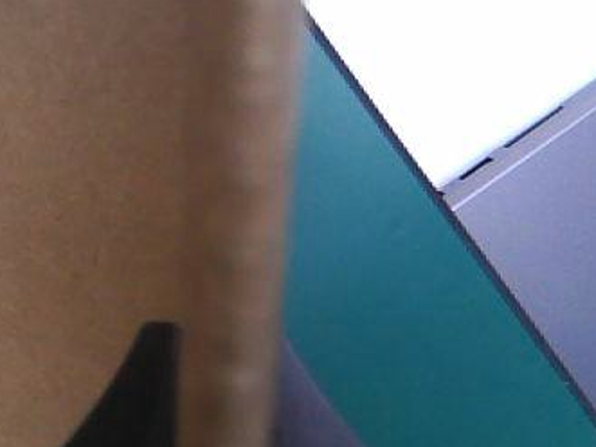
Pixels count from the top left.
Estimate the camera's range to the spot at pixel (141, 355). -> 10.6 centimeters
I want to know how far the spot at pixel (141, 355) is from the spot at pixel (449, 301). -> 15.7 centimeters
What is the depth value of the spot at pixel (422, 218)? -> 24.3 centimeters
What's the distance to the spot at pixel (350, 363) from the camera position? -> 24.9 centimeters
If I'm looking through this camera, how far away is the spot at pixel (452, 318)? -> 25.2 centimeters
